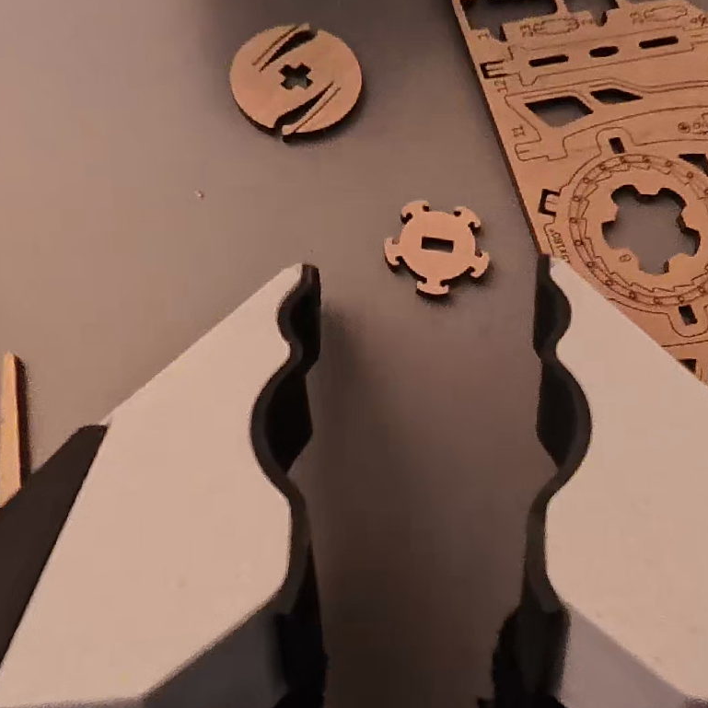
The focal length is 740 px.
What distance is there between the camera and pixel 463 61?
18.3cm

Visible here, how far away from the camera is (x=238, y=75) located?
0.178 m

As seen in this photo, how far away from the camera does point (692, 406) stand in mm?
91

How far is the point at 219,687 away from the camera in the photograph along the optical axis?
0.070 meters
